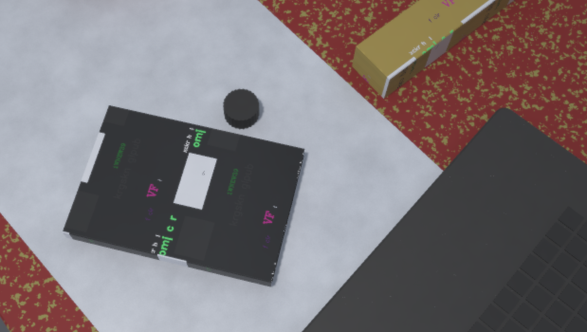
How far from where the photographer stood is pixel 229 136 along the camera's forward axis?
0.658 metres

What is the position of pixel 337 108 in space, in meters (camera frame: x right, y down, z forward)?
(0.040, -0.053, 0.690)

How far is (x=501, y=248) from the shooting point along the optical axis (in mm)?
628

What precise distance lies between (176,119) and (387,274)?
0.237 meters

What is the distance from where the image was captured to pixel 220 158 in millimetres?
649

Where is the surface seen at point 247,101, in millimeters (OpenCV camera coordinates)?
(-42, -58, 670)

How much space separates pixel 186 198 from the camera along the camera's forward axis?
633 millimetres

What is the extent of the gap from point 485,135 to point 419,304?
0.555ft

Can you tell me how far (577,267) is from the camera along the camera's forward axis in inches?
24.54

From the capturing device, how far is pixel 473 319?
60.3 centimetres

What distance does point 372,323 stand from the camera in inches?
23.57

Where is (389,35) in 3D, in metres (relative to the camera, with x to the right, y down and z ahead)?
(0.087, -0.118, 0.680)

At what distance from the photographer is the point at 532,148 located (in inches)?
26.23

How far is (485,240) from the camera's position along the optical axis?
630 mm
